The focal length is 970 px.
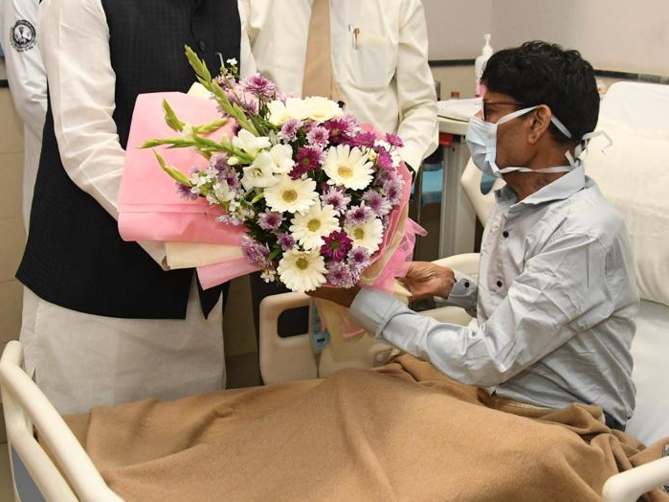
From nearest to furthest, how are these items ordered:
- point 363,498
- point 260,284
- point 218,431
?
1. point 363,498
2. point 218,431
3. point 260,284

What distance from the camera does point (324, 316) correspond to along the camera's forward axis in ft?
6.34

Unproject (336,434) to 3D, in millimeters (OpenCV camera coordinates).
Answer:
(3, 304, 1618)

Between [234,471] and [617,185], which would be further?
[617,185]

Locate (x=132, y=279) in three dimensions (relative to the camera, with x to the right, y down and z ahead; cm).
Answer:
(-40, 6, 191)

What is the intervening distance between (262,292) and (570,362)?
1414 millimetres

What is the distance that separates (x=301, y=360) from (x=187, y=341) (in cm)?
27

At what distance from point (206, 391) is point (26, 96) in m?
1.11

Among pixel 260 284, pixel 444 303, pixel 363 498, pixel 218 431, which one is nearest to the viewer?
pixel 363 498

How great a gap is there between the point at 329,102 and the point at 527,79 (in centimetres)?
40

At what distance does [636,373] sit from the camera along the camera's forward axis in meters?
2.15

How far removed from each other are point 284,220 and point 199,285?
51cm

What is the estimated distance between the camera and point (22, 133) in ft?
10.0

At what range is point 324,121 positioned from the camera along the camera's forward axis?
62.5 inches

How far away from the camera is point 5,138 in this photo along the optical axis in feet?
9.96

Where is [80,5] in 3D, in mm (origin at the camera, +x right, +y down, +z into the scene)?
(-468, -452, 1767)

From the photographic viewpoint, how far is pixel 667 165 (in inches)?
85.6

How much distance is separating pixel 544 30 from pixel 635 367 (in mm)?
1812

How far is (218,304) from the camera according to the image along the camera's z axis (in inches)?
82.1

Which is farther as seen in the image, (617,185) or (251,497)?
(617,185)

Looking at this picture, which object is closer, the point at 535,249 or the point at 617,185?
the point at 535,249

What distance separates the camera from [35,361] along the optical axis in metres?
1.93

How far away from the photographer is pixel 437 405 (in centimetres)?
160
